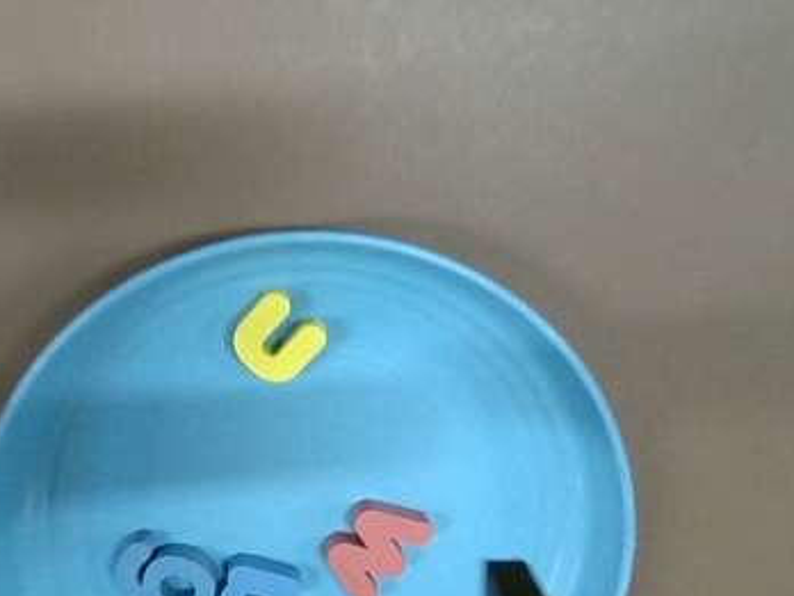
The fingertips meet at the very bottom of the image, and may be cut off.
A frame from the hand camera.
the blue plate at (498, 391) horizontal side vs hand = right
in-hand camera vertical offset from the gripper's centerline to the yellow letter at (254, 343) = 2.3 centimeters up
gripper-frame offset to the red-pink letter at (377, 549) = 3.7 centimeters to the right, 4.5 centimeters down, 10.8 centimeters forward
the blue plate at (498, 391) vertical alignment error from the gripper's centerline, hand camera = 0.7 centimeters up
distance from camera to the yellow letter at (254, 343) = 26.0 centimeters
